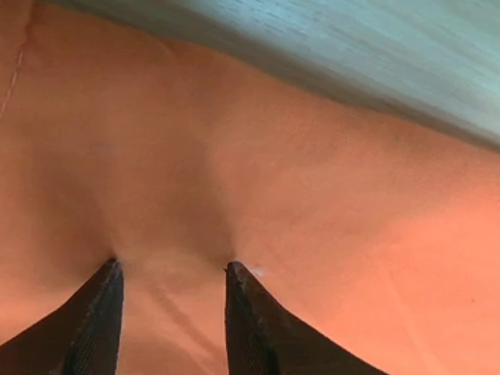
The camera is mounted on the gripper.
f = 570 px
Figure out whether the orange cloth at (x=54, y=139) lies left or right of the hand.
To reach the orange cloth, the hand has to go left.
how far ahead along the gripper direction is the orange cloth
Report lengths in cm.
The along-axis distance from the fingertips to the orange cloth works out to 0.9cm.
